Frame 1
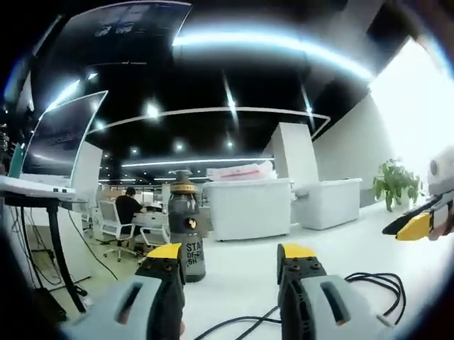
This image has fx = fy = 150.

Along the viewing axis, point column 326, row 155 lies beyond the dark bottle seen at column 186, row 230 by 303.8cm.
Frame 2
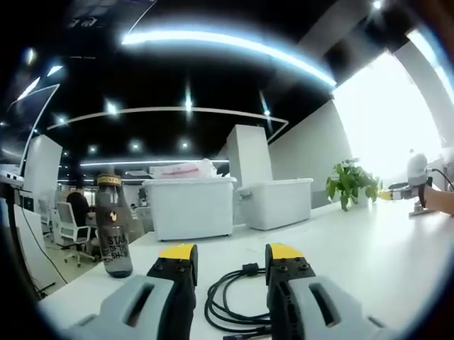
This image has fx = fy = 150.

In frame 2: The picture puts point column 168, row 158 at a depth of 476.8cm.
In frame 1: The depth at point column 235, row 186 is 64.3cm.
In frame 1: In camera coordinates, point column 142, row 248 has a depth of 189.0cm.
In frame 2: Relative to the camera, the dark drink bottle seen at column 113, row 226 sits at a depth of 21.0cm.
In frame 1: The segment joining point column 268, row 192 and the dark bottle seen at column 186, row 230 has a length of 45.2cm.
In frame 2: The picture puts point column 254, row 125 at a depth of 360.8cm.
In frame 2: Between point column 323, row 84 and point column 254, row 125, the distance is 198.8cm.
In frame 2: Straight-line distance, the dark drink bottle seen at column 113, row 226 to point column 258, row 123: 372.3cm.
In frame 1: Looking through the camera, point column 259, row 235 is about 63.1cm away.
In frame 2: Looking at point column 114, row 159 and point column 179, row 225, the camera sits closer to point column 179, row 225.
